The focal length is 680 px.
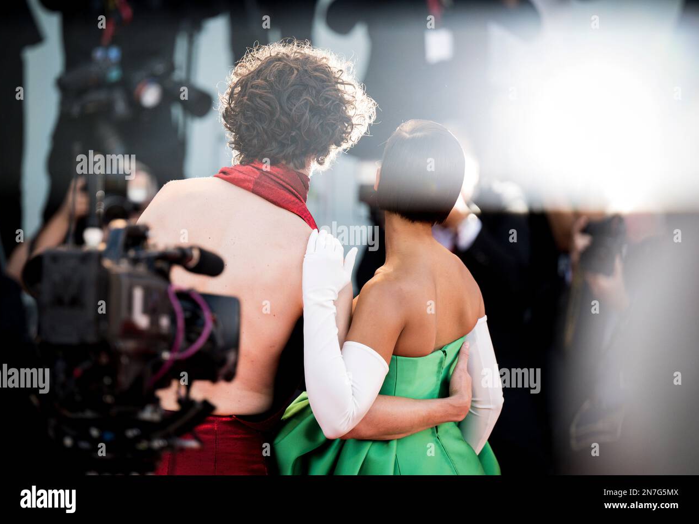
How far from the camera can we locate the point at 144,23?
2590 millimetres

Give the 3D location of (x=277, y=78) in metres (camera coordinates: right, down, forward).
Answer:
(-0.24, -0.61, 2.26)

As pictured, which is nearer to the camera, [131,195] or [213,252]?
[213,252]

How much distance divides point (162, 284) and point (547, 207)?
151 cm

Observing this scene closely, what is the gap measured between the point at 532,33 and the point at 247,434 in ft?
5.98

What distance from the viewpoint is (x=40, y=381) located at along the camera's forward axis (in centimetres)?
244

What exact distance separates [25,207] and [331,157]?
118 centimetres

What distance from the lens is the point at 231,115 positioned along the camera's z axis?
2.32 metres

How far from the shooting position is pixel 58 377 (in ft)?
6.36

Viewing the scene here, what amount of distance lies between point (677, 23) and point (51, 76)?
242cm

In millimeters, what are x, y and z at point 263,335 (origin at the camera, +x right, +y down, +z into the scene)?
(-279, 237, 2205)

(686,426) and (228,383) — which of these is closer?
(228,383)

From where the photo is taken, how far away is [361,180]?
2559mm

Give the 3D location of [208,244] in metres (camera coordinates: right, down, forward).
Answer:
(-0.45, -0.06, 2.18)

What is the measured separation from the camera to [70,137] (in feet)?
8.41

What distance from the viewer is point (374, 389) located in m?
2.10

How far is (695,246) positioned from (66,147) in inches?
97.1

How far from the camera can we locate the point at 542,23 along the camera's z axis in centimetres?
264

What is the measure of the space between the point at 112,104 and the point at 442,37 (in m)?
1.31

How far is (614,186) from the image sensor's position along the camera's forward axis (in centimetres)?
266

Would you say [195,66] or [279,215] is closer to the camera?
[279,215]
